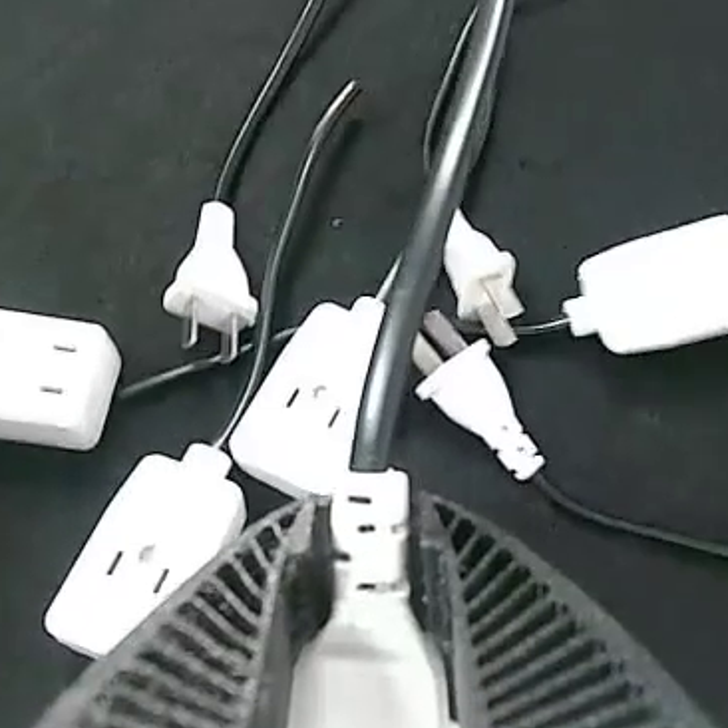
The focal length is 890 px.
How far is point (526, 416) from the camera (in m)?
0.26
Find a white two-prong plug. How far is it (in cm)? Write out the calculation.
Location: (482, 269)
Opposite edges: (468, 221), (503, 345)
Size in pixels = √((503 - 468)² + (345 - 221)²) = 129 px
True size ≈ 3.8 cm
Distance from the camera = focal length · true size / size in pixels = 890 · 3.8 / 129 = 26.2 cm
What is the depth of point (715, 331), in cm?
25.6
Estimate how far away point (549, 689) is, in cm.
9.5
